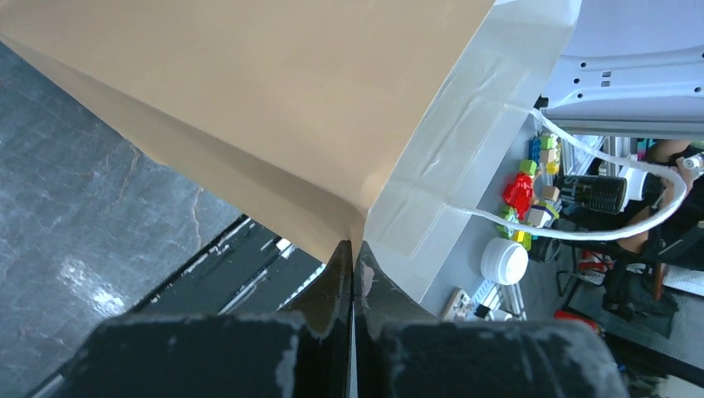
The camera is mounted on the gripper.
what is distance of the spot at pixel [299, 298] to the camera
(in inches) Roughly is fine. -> 3 inches
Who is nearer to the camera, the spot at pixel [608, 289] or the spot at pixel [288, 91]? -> The spot at pixel [288, 91]
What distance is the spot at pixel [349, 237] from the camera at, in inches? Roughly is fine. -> 5 inches
